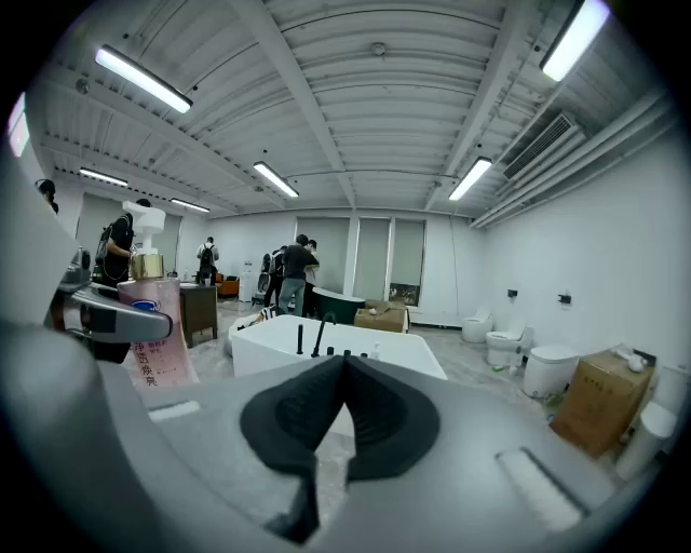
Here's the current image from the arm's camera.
Which has more distance from the camera: the point at (247,157) or the point at (224,282)?
the point at (224,282)
Camera-to-point at (313,315) range?
approximately 3.67 metres
nearer the camera? the point at (403,200) or the point at (431,162)
the point at (431,162)
Work out how far the point at (397,253) is from the camera's viewpoint.
approximately 3.97 metres
distance camera the point at (418,146)
approximately 1.83 metres
